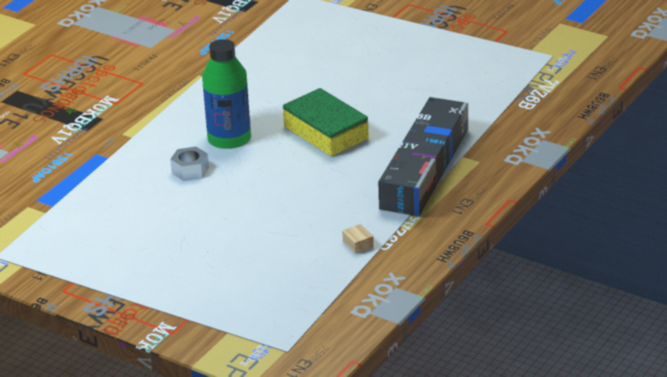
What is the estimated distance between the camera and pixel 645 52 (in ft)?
8.489

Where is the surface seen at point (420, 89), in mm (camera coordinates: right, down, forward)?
(107, -121, 2531)

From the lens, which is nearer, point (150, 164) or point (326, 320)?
point (326, 320)

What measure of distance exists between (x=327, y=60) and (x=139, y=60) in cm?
24.1

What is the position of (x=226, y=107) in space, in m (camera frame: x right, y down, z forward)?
(-0.126, -0.094, 2.404)

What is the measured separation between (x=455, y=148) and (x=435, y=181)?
7.9 centimetres

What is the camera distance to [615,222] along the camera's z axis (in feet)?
10.646

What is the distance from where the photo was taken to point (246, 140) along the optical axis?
244.3 cm

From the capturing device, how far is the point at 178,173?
2.383 m

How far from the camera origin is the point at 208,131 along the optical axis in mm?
2438

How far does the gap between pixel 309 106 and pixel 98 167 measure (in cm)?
26.0

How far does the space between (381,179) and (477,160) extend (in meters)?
0.151

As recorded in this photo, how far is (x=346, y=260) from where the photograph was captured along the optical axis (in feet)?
7.356

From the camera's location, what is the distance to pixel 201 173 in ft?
7.818

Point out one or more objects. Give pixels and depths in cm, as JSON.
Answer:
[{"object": "sponge", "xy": [326, 122], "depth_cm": 241.8}, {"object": "nut", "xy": [189, 163], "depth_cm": 237.6}]

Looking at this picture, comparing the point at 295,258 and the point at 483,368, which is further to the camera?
the point at 483,368

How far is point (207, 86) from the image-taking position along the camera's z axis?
7.868 ft

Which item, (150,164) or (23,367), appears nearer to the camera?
(150,164)
